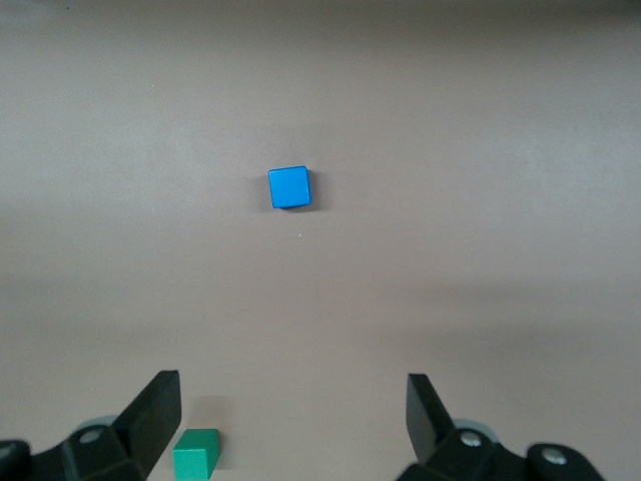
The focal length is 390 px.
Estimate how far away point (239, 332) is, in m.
0.574
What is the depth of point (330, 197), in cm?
54.9
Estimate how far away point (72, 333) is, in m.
0.580
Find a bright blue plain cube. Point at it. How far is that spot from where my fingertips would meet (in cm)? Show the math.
Where the fingertips would meet: pixel (297, 383), depth: about 16.4 cm
Bright blue plain cube: pixel (290, 187), depth: about 49.9 cm
Ahead = object depth - fingertip depth = 49.9 - 16.4 = 33.5 cm
Right of the fingertips: about -3.0 cm
Down from the fingertips: about -12.9 cm
Distance = sqrt(ahead^2 + right^2 + down^2) = sqrt(33.5^2 + (-3.0)^2 + (-12.9)^2) = 36.0 cm
